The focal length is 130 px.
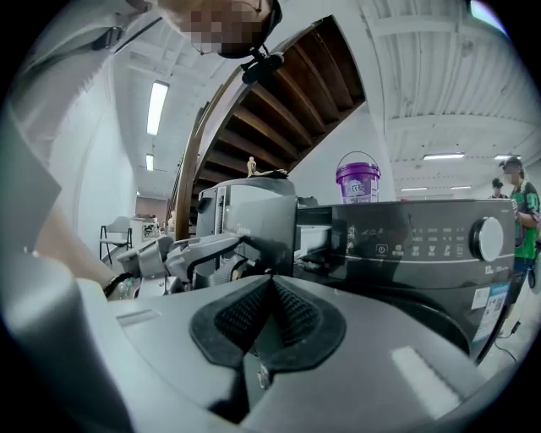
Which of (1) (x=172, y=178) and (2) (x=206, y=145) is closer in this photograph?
(2) (x=206, y=145)

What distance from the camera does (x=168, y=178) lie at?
4.370 meters

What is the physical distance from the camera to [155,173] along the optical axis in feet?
12.399

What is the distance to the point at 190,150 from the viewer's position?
1317 mm

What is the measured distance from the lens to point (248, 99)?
37.65 inches

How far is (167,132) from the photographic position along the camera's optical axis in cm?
198.6

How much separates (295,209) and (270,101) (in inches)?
54.27

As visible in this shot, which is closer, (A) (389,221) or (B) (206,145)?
(A) (389,221)

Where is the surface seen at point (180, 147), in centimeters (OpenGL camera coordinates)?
(-231.3, 162.4, -258.0)

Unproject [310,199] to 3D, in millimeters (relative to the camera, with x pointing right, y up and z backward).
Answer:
(414, 147, -1369)

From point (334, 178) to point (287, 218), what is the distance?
1727 mm

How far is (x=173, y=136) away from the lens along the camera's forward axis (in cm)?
215.3

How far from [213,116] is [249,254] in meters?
1.760

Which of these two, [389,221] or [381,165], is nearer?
[389,221]

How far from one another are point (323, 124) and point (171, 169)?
4.798 m

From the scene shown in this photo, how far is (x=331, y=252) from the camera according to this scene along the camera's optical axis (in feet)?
0.704

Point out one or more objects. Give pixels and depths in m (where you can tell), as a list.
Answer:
- control panel (414,241)
- purple tub (359,182): 0.372 m

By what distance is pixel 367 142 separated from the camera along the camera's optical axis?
1319 mm
